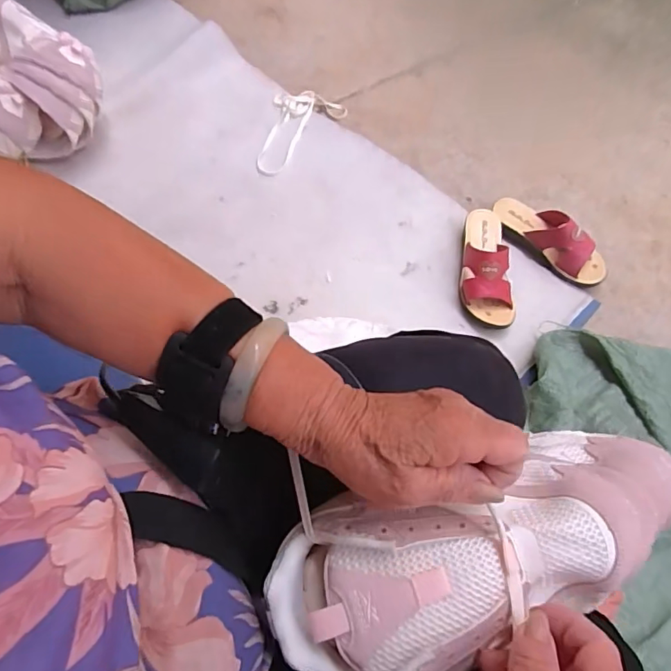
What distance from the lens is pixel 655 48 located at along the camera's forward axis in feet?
3.86

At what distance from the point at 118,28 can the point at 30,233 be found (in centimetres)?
119.5

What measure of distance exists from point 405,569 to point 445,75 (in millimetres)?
1081

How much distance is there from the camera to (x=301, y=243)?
36.59 inches

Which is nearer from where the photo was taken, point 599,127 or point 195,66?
point 599,127

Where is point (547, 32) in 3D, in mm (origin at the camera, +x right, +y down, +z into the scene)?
(481, -685, 1184)

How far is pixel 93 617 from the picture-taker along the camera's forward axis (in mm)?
192

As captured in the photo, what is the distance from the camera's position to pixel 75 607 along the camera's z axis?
7.29 inches

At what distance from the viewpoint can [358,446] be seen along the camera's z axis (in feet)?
0.82

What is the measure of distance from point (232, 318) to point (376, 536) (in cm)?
14.4

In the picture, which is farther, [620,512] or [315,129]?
[315,129]

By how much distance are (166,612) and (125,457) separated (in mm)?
93

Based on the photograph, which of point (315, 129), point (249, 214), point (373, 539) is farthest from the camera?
point (315, 129)

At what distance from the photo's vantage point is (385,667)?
0.27m

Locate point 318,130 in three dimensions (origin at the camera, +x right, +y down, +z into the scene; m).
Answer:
(-0.033, -0.414, 1.063)

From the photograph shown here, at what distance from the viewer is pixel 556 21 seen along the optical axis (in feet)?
3.95

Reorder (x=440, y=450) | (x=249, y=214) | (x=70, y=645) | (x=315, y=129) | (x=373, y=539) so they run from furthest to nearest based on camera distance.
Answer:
(x=315, y=129)
(x=249, y=214)
(x=373, y=539)
(x=440, y=450)
(x=70, y=645)

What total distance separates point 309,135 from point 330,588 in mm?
948

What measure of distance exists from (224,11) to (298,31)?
0.18m

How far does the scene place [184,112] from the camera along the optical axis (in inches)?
41.97

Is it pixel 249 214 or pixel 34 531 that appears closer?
pixel 34 531

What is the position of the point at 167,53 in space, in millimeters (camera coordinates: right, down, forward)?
(-365, -611, 1156)

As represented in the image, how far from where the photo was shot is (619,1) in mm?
1271
